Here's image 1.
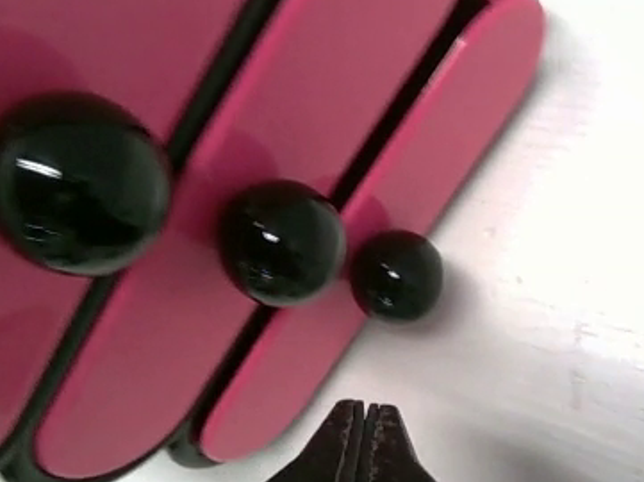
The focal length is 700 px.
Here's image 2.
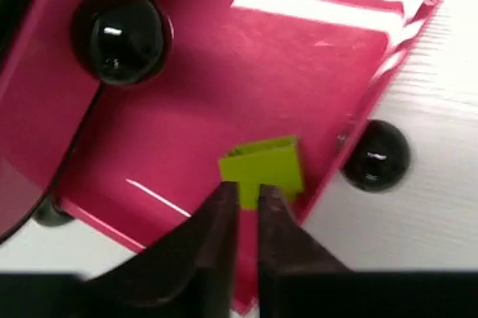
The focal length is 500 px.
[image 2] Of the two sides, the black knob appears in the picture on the right.
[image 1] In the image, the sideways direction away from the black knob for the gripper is right.
